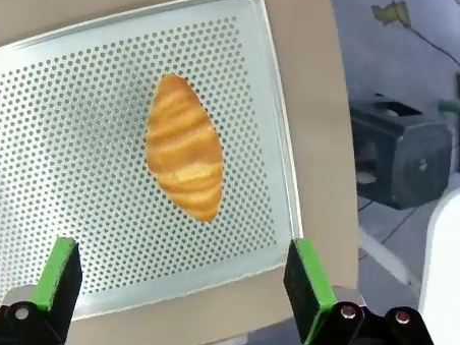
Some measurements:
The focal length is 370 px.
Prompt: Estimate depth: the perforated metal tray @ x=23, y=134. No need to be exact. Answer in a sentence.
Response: The camera is separated from the perforated metal tray @ x=23, y=134 by 35 cm.

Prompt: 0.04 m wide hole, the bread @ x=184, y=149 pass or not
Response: no

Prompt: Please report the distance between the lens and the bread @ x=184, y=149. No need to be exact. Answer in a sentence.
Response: From the viewpoint of this photo, the bread @ x=184, y=149 is 32 cm away.

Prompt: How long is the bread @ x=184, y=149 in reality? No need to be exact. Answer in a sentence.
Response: The longest side of the bread @ x=184, y=149 is approximately 12 cm.

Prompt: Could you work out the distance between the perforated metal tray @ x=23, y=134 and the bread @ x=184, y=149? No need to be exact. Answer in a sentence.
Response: The perforated metal tray @ x=23, y=134 and the bread @ x=184, y=149 are 16 cm apart.

